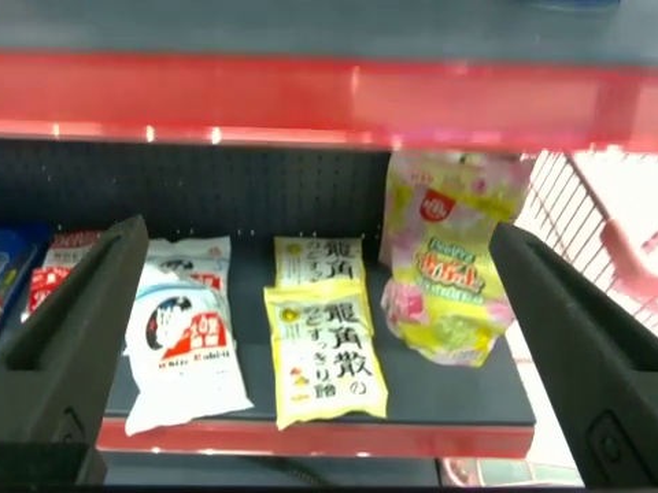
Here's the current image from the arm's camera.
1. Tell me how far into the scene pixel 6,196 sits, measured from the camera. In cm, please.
60.3 cm
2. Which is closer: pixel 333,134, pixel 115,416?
Pixel 333,134
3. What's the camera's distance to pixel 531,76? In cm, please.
21.2 cm
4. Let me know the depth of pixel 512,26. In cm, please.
24.0 cm
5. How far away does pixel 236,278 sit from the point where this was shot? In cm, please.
60.9 cm
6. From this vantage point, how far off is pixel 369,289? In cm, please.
61.2 cm
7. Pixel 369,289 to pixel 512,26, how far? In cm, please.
41.1 cm
